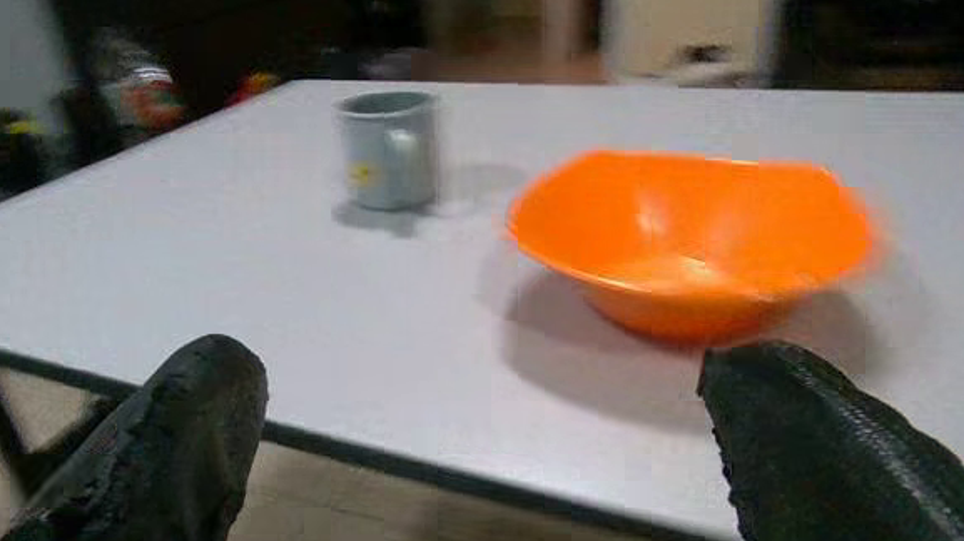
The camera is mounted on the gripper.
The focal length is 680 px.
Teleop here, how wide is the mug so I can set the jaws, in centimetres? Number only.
8

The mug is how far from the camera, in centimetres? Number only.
55

